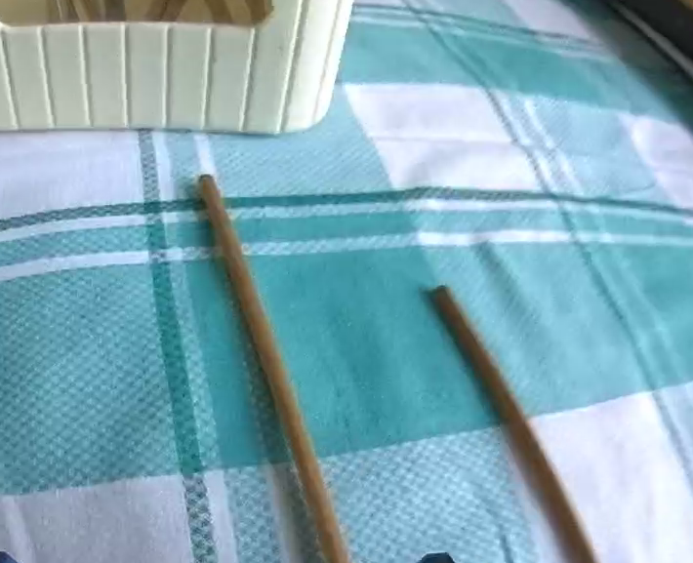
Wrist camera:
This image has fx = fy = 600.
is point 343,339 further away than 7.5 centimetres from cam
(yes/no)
Yes.
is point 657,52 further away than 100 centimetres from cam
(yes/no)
No.
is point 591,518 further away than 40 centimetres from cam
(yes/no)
No.
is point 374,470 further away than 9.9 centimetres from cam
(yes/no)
Yes.
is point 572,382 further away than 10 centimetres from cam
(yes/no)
Yes.
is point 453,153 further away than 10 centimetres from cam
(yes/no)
Yes.
